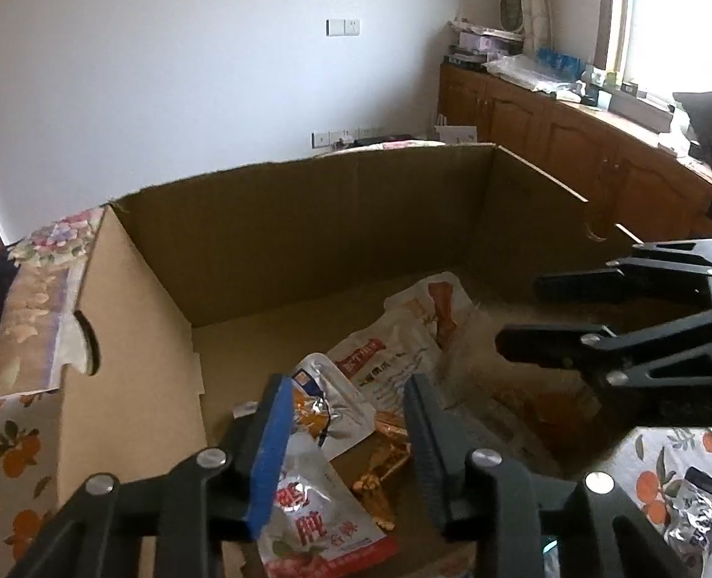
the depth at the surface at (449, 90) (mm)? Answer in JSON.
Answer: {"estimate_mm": 1869}
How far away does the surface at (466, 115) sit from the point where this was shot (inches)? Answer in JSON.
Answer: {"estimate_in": 71.6}
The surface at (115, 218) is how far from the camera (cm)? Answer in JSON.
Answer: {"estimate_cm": 20.3}
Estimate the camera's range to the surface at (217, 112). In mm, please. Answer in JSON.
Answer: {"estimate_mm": 1575}
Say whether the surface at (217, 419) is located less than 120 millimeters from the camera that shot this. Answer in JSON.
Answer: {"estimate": false}
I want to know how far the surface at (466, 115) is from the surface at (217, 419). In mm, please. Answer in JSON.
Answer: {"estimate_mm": 1998}
